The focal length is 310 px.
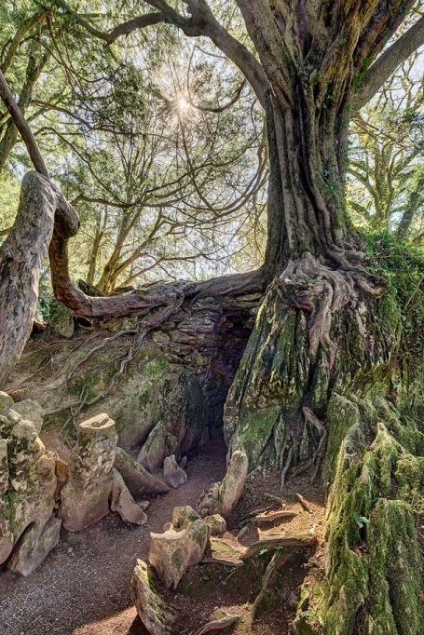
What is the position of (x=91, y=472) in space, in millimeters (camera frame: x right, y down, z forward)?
(-964, 1252, 2444)

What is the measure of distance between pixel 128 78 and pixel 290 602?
804 centimetres

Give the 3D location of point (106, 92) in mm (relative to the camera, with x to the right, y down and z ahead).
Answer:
(-2065, -4418, 6291)

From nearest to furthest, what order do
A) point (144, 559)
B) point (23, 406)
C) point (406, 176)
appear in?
point (144, 559)
point (23, 406)
point (406, 176)

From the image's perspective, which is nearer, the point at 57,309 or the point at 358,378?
the point at 358,378

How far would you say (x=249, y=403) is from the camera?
3.45 metres

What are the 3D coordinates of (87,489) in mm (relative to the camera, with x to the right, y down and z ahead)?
(-1004, 1390, 2445)

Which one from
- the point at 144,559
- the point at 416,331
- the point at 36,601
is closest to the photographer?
the point at 36,601

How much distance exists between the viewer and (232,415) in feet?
12.0

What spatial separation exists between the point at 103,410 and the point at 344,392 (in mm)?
2874

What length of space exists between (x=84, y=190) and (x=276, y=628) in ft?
29.5

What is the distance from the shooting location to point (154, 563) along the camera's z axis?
198cm

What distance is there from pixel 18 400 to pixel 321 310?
3.82 metres

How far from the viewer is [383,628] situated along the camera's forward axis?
4.17 feet

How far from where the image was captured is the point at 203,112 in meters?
7.42

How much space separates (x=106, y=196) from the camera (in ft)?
27.2

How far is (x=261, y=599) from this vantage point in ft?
5.63

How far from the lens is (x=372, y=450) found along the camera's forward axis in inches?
81.1

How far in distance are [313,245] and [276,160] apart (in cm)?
164

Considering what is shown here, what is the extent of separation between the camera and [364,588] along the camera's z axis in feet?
4.56

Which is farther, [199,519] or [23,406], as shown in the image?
[23,406]

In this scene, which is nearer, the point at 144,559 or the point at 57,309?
the point at 144,559

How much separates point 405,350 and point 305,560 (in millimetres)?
2870
